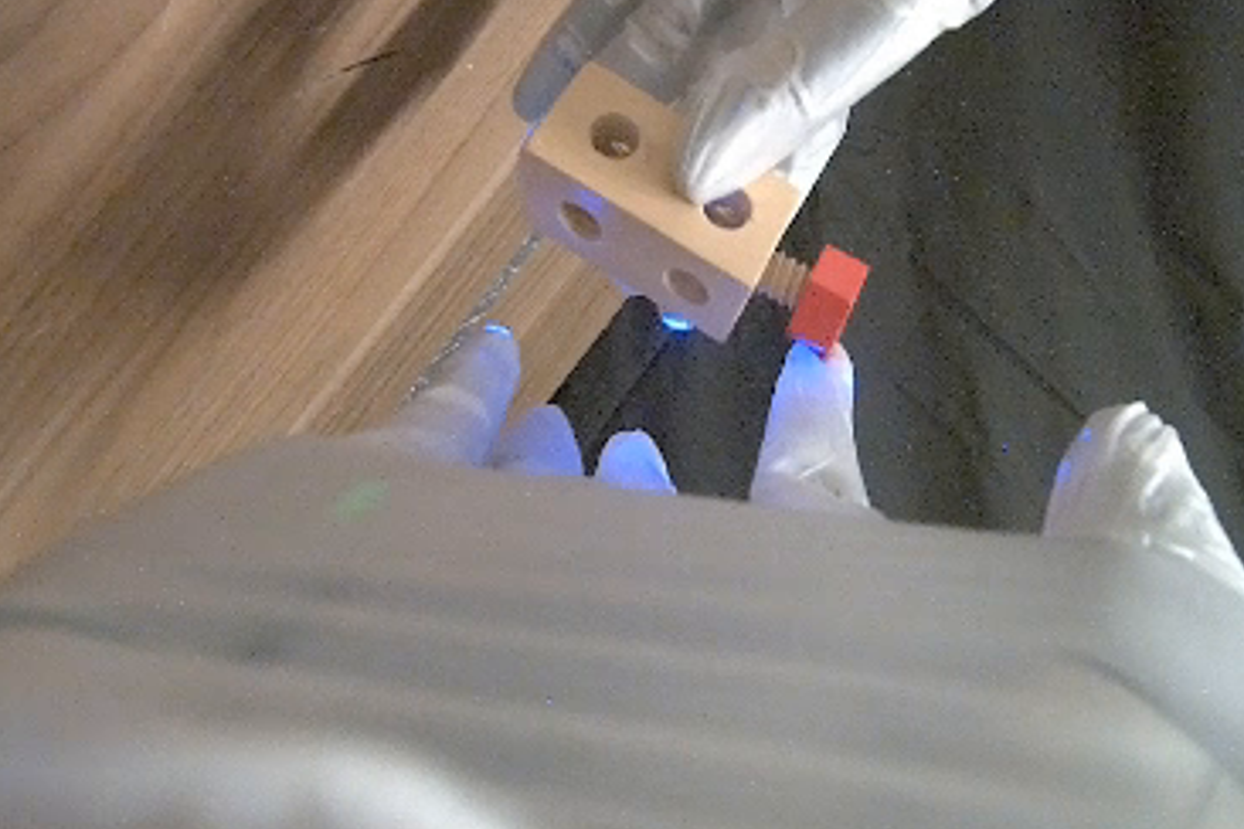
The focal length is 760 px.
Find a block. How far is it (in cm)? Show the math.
Location: (657, 185)
Endpoints: (536, 131), (764, 272)
Size in the image = √((764 - 536)² + (272 - 131)²) = 268 px
True size ≈ 6.3 cm
Depth = focal length · true size / size in the image = 760 · 6.3 / 268 = 17.9 cm
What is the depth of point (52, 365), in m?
0.213
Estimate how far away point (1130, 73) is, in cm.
72.4
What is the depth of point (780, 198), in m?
0.198
